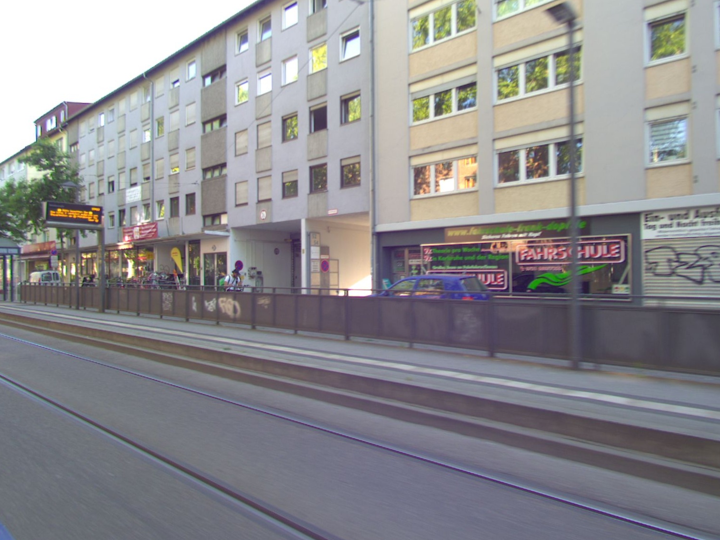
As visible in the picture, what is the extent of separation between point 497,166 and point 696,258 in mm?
6319

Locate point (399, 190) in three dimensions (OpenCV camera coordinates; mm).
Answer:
(1542, -3067, 18897)

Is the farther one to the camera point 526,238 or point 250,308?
point 526,238

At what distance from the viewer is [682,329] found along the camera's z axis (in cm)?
556

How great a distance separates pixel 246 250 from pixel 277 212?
4.67 metres

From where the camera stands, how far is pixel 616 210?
13979mm

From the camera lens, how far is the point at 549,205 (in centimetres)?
1531

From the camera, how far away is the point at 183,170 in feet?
97.9

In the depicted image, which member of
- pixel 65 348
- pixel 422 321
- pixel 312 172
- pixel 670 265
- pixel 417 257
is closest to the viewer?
pixel 422 321

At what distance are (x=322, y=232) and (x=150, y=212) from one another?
1588 cm

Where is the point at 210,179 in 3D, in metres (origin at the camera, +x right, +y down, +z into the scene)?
(-8.90, -5.24, 28.03)

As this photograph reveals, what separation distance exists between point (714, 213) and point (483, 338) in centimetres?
955

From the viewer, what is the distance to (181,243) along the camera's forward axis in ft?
98.6

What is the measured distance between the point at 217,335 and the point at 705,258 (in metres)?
12.6

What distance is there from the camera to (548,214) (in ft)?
49.9

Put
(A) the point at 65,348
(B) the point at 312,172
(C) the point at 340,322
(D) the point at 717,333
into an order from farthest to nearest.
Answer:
1. (B) the point at 312,172
2. (A) the point at 65,348
3. (C) the point at 340,322
4. (D) the point at 717,333

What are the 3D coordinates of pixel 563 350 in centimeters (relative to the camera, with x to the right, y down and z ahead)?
(271, 104, 646)

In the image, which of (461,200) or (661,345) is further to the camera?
(461,200)

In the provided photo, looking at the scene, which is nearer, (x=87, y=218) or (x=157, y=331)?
(x=157, y=331)

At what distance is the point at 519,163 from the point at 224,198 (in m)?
17.0

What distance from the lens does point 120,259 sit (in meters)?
36.0

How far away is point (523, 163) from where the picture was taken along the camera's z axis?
1592cm

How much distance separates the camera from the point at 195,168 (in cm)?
2894
